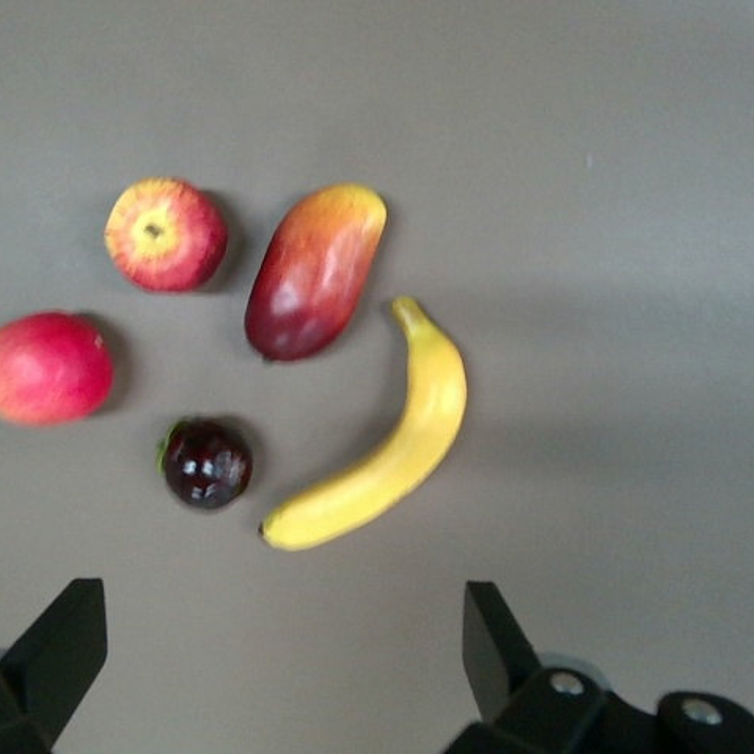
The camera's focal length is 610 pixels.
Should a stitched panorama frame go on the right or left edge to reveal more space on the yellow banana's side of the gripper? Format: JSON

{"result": "right"}

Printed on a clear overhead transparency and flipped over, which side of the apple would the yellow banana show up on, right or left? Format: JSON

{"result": "left"}

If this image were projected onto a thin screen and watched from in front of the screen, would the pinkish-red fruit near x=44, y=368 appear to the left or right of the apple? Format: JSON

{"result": "left"}

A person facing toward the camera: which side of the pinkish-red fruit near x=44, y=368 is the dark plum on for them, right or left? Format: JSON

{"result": "left"}

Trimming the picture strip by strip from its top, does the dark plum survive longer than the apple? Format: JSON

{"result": "yes"}

